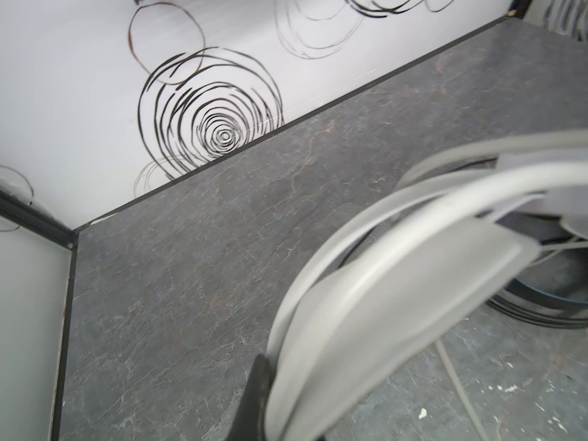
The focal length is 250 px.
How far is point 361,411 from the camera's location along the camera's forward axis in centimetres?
29.4

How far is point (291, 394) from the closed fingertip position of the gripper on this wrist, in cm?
3.9

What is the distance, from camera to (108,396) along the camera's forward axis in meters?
0.342

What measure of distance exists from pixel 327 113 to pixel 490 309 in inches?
17.51

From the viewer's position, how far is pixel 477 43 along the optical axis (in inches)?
23.38

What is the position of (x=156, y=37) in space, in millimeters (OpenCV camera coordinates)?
(-231, -286, 400)

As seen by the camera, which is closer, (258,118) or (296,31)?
(296,31)

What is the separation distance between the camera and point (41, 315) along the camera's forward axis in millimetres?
430

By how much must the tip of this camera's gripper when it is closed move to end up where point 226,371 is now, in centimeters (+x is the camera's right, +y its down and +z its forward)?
(-8.8, 14.6, 24.3)

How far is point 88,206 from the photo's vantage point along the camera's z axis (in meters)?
0.541

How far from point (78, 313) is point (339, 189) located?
0.523m

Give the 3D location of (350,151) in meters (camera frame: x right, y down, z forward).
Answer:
(0.109, -0.126, 0.499)

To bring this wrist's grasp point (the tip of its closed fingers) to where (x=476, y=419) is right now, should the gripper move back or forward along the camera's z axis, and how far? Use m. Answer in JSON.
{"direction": "forward", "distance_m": 0.185}

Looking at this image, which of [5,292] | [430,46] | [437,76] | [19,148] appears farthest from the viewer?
[430,46]

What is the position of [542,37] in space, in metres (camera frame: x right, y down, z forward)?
(0.521, -0.361, 0.565)

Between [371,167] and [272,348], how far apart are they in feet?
1.436

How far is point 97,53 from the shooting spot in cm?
37.8

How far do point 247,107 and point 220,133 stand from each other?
8.4 cm

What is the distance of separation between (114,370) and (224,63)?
1.753 ft

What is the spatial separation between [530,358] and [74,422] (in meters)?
0.604

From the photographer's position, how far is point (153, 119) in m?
0.482

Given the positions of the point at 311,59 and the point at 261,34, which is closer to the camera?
the point at 261,34

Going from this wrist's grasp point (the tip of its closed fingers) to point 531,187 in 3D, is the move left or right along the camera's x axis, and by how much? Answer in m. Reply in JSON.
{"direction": "right", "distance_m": 0.061}

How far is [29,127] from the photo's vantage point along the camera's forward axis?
0.404 metres

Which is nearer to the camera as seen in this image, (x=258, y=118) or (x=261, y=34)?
(x=261, y=34)

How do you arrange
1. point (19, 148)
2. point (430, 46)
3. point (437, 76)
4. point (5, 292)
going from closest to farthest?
1. point (5, 292)
2. point (19, 148)
3. point (437, 76)
4. point (430, 46)

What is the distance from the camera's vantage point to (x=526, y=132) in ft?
1.484
